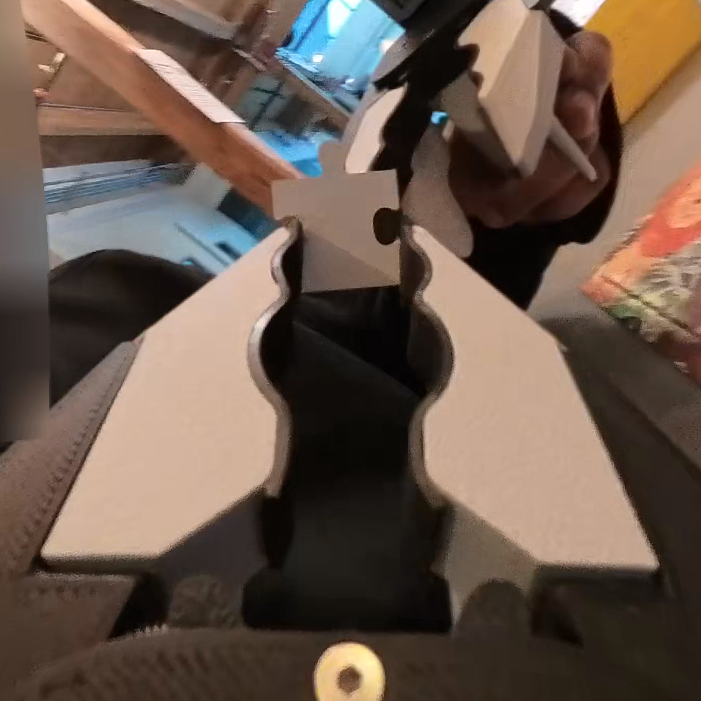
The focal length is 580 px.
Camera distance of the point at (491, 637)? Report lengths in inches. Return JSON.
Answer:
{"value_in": 2.3}
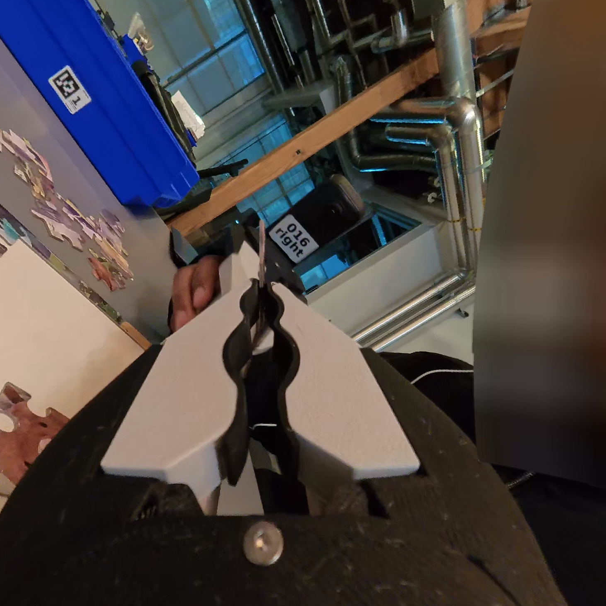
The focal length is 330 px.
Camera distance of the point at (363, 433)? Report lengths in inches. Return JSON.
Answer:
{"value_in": 2.8}
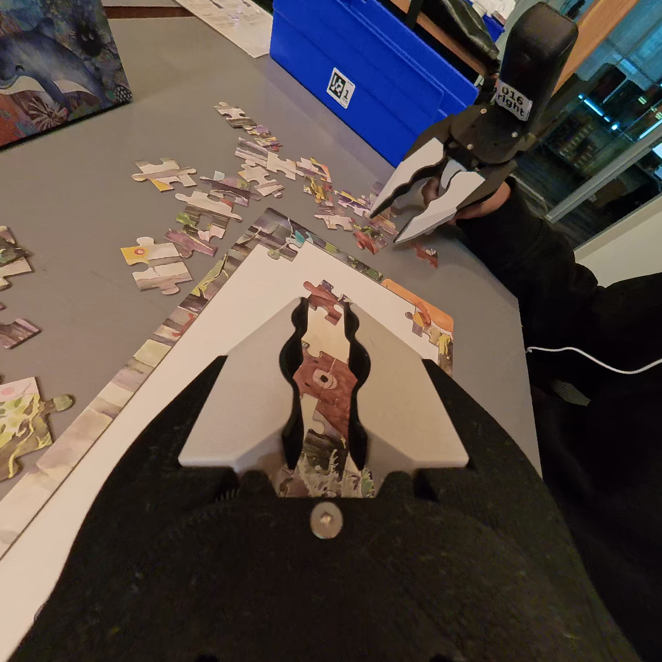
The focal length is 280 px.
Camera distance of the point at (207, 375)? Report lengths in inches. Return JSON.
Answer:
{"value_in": 3.4}
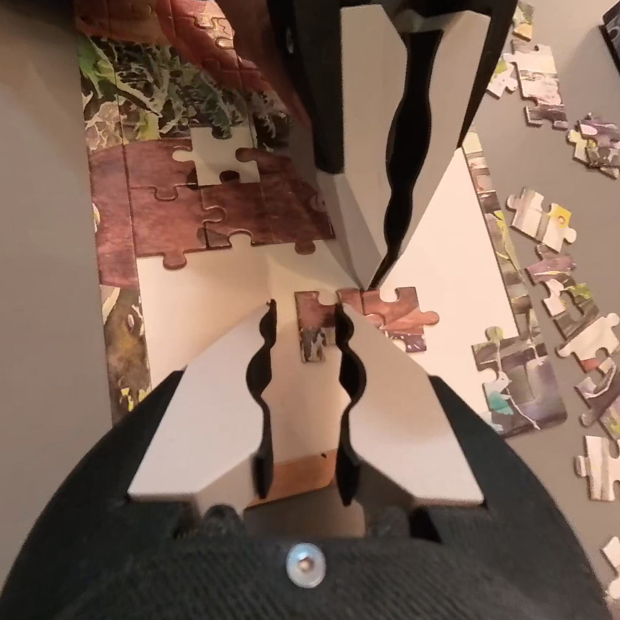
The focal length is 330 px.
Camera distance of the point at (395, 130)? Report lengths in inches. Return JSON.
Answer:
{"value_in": 5.4}
